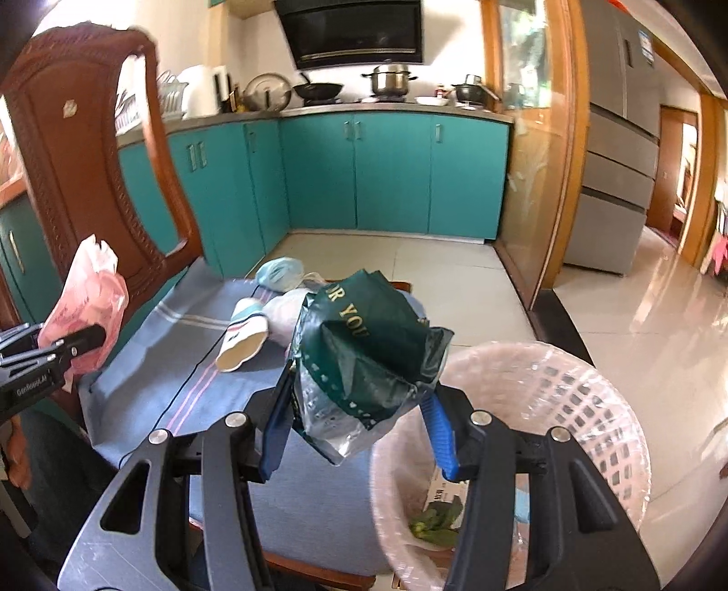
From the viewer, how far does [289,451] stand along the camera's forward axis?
23.2 cm

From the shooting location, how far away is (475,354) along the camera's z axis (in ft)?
0.850

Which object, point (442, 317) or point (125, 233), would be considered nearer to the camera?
point (125, 233)

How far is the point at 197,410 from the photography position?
268 millimetres

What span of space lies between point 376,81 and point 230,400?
175.2 cm

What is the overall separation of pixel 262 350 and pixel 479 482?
34.0 centimetres

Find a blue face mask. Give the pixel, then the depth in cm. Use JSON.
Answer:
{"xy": [277, 272], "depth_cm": 42.9}

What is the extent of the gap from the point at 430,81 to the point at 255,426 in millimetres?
2073

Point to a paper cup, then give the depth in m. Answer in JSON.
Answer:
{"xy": [240, 336], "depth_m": 0.304}

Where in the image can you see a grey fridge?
(614, 132)

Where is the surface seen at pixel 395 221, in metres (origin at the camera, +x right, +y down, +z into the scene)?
(0.203, -0.432, 1.600)

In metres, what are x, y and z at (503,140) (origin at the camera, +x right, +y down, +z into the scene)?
(0.771, -0.836, 1.200)

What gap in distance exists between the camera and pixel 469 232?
155.9 centimetres

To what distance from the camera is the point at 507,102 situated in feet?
3.907

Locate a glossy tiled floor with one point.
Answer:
(637, 309)

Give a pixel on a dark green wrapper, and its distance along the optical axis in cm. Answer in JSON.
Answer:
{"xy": [364, 350], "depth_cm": 8.7}

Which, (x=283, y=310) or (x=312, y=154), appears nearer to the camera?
(x=283, y=310)

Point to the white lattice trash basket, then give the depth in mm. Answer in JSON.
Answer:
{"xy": [559, 387], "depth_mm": 253}

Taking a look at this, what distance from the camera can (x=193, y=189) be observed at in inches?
32.14

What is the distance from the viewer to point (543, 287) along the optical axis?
1187mm

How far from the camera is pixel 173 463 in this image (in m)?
0.054

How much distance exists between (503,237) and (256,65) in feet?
7.067

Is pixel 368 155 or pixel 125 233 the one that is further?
pixel 368 155
